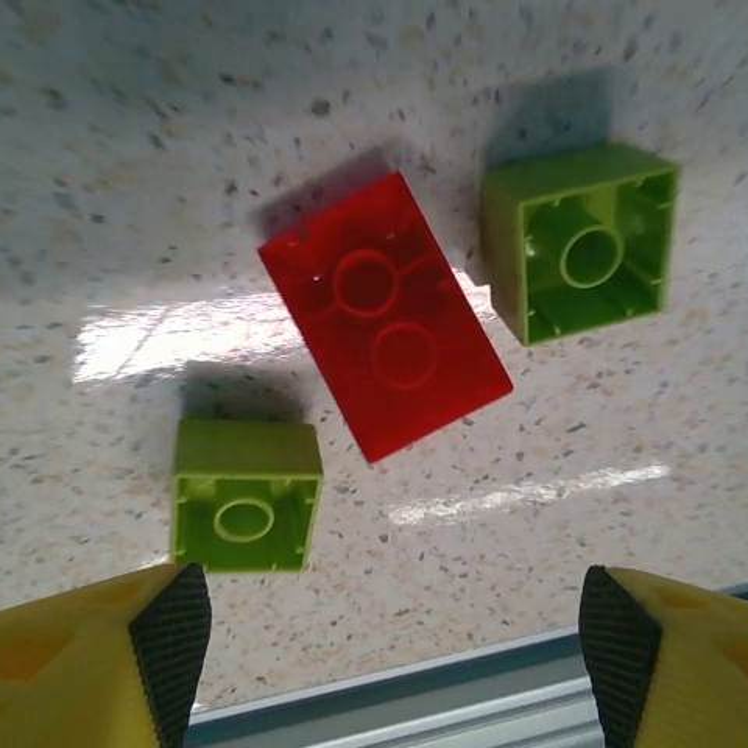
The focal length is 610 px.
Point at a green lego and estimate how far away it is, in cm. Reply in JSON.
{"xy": [575, 225], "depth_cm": 11.5}
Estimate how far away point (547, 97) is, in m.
0.12
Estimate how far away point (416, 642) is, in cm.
21.3
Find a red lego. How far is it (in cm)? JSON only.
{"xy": [398, 343], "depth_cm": 11.6}
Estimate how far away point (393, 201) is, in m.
0.12
